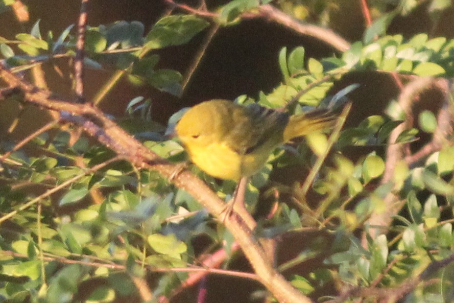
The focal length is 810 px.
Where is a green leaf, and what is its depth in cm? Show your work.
Location: (174, 30)
Edges: (145, 41), (205, 21)
Span in the image = √((205 − 145)² + (41 − 21)²) = 63 px
Actual span ≈ 4.2 cm
Depth = focal length × actual span / span in the image = 810 × 4.2 / 63 = 54.0 cm
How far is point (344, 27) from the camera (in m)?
0.80
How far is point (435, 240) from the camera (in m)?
0.47
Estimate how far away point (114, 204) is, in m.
0.52
